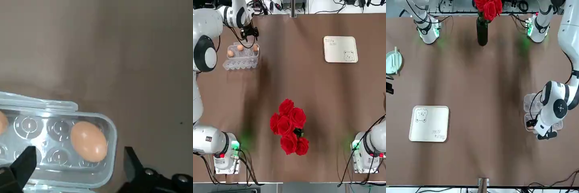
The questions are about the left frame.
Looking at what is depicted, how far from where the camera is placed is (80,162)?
0.226 meters

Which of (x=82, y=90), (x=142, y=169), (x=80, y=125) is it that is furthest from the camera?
(x=82, y=90)

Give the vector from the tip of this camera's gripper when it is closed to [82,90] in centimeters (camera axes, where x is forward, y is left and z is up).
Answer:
(6.4, 0.3, 6.1)

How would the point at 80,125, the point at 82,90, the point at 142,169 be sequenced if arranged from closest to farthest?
the point at 142,169 → the point at 80,125 → the point at 82,90

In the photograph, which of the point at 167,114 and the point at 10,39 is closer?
the point at 10,39

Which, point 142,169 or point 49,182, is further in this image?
point 49,182

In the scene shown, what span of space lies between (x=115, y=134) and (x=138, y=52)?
0.380ft

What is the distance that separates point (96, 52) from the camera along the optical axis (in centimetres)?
21.3

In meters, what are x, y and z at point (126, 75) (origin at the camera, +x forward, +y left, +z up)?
(0.218, -0.041, 0.029)

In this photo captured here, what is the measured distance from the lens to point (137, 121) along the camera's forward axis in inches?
8.96

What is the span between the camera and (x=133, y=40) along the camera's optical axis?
0.698ft

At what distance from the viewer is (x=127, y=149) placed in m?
0.131

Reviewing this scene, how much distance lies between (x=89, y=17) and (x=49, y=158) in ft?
0.674

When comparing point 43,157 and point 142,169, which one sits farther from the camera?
point 43,157

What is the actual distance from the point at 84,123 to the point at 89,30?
0.405ft

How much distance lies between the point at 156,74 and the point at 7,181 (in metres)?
0.206

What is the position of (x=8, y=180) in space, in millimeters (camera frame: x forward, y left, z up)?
(80, 47, -45)

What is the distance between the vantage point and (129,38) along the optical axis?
8.35 inches

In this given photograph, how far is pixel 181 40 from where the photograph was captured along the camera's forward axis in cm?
21.5

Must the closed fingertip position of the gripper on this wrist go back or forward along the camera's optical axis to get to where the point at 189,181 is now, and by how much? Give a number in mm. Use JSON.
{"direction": "back", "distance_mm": 65}

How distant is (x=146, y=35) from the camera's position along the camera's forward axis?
21.2 centimetres

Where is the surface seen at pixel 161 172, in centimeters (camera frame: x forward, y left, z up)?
(23.8, -9.8, -11.6)

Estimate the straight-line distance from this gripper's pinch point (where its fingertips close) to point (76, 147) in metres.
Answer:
0.046

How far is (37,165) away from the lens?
22.6cm

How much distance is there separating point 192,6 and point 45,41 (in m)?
0.198

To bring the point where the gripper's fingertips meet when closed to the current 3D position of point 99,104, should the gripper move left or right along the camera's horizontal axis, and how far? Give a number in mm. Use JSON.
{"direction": "right", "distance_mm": 20}

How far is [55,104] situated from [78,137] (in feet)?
0.166
